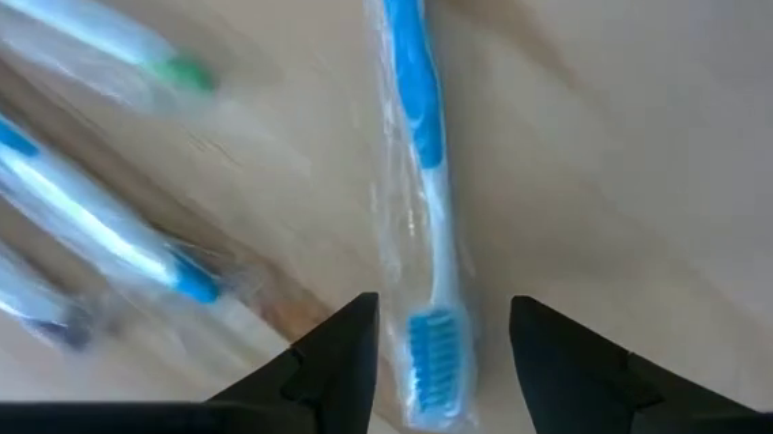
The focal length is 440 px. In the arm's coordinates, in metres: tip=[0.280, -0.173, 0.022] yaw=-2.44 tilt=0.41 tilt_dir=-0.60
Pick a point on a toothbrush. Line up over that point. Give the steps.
Toothbrush: at (86, 217)
Where the gripper would land: (450, 319)
Offset right in the picture ~ -0.101 m
Offset up in the picture ~ 0.028 m
Picture right, in the arm's axes = (cos(yaw), sin(yaw)) = (cos(-2.44), sin(-2.44)) = (-0.764, -0.645)
Picture up, in the arm's axes = (-sin(yaw), cos(yaw)) = (0.645, -0.764)
Move = offset right * picture right + offset up * picture up = -0.101 * (-0.764, -0.645) + 0.028 * (0.645, -0.764) = (0.095, 0.044) m
New position = tip + move = (0.280, -0.173) + (0.095, 0.044) = (0.375, -0.129) m
Distance to move = sqrt(0.095**2 + 0.044**2) = 0.105 m
Lined up before the move (within 0.02 m)? 0.105 >= 0.02, so no
